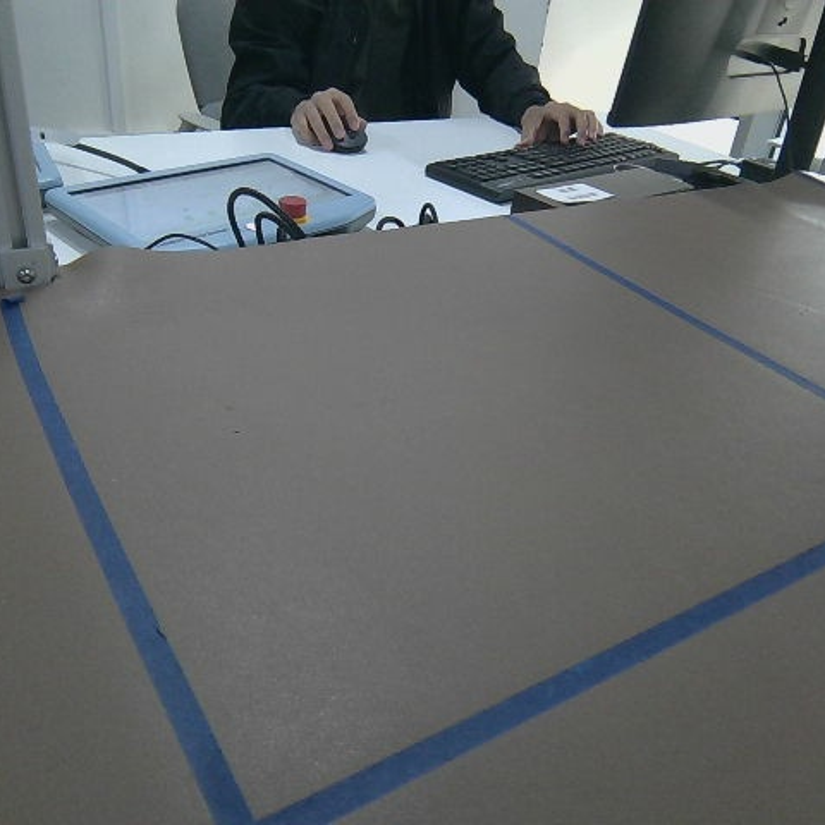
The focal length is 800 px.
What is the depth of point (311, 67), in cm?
123.6
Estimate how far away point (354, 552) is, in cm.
31.8
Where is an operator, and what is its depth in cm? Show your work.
Pixel: (385, 71)
Opposite edges: (229, 75), (538, 75)
Apparent size = 538 - 229 = 309 px
Actual size ≈ 49.6 cm
Distance from the camera = focal length · actual size / apparent size = 800 · 49.6 / 309 = 128.4 cm
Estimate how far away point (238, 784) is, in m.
0.233
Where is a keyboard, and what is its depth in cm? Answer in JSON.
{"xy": [573, 164], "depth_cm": 107.6}
